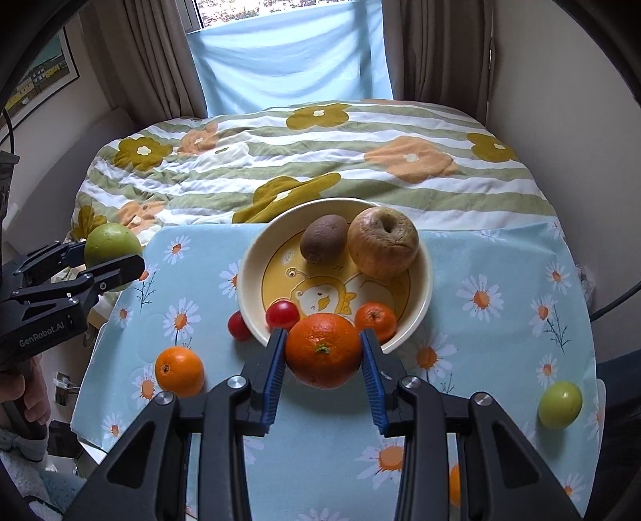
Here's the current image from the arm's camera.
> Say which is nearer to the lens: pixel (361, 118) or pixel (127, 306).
Pixel (127, 306).
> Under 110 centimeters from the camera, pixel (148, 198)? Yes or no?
Yes.
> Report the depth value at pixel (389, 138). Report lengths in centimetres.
About 74.4 centimeters.
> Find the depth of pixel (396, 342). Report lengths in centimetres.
About 19.4 centimeters.
